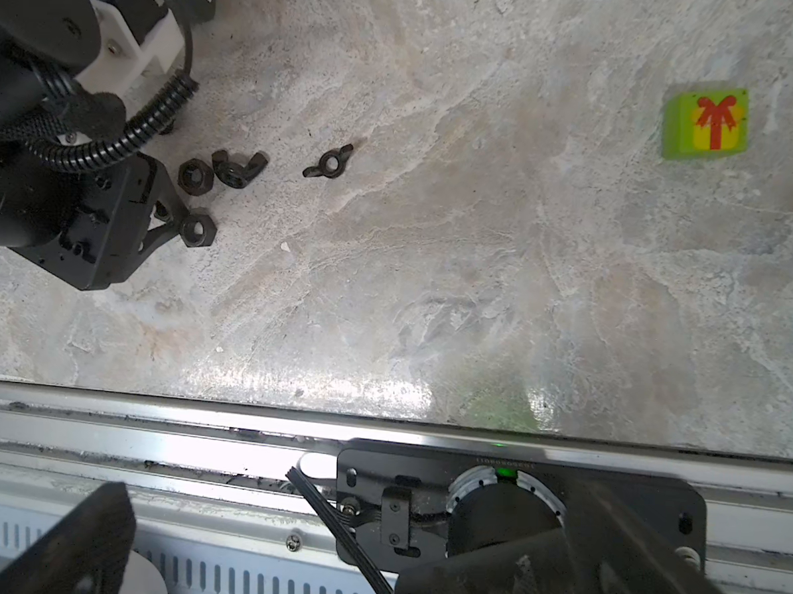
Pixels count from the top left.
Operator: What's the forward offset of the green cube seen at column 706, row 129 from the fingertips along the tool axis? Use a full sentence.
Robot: Along the gripper's pointing direction, the green cube seen at column 706, row 129 lies ahead of the fingertips by 0.160 m.
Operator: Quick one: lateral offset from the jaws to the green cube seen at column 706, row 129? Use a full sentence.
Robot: The arm's lateral step to align the jaws with the green cube seen at column 706, row 129 is 0.175 m to the right.
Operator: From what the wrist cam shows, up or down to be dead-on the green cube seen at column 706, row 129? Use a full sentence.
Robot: For the fingers to point right at the green cube seen at column 706, row 129, the wrist-cam view says move up.
